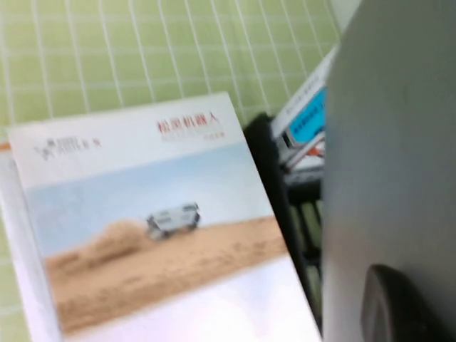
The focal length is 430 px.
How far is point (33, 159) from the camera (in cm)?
36.5
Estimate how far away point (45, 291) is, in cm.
34.9
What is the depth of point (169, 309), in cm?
37.7
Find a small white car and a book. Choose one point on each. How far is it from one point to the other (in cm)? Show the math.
Small white car: pixel (165, 222), depth ≈ 39.7 cm
Book: pixel (162, 247), depth ≈ 39.0 cm
Gap across the image ≈ 2.2 cm
Depth gap = 39.7 - 39.0 = 0.7 cm
Total distance = √(gap across the image² + depth gap²) = √(2.2² + 0.7²) = 2.3 cm
